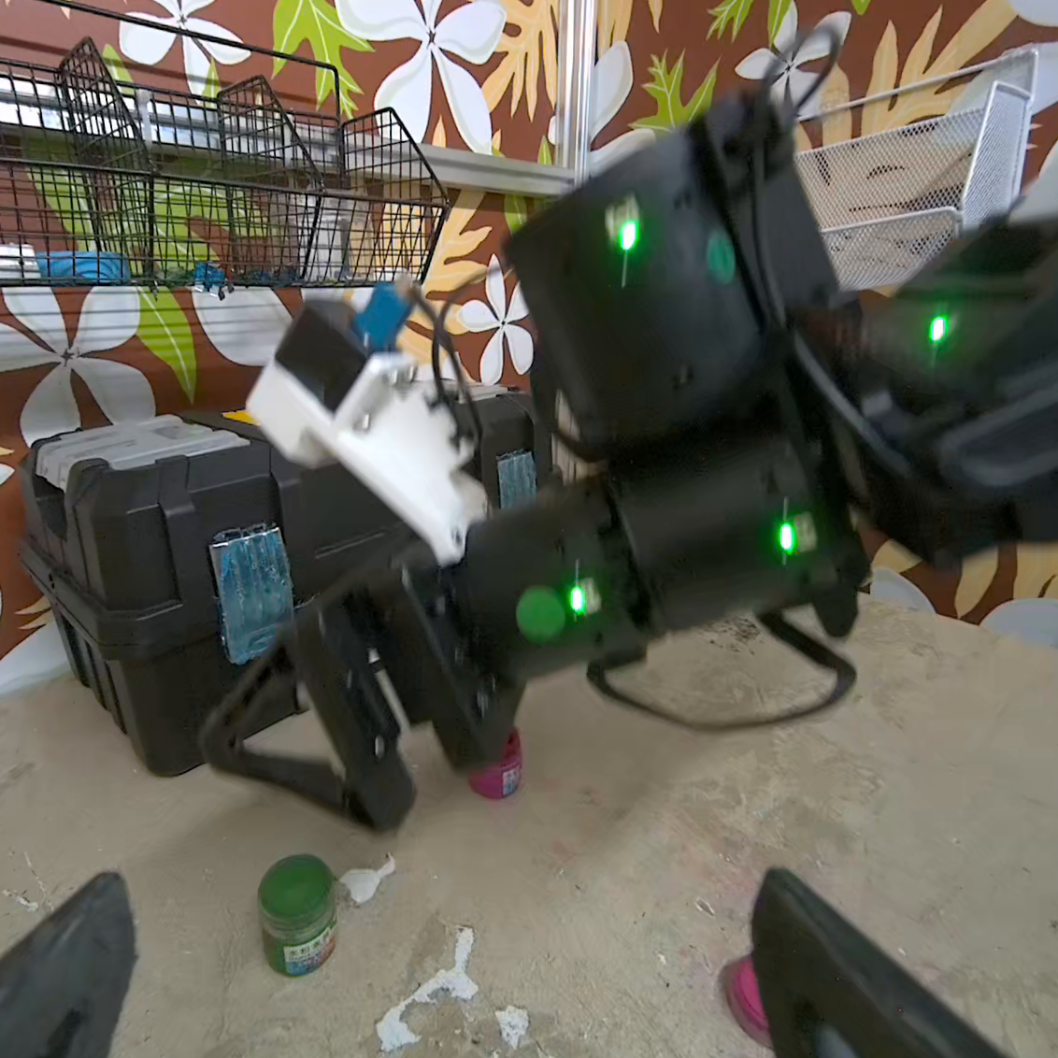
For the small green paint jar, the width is 33 mm.
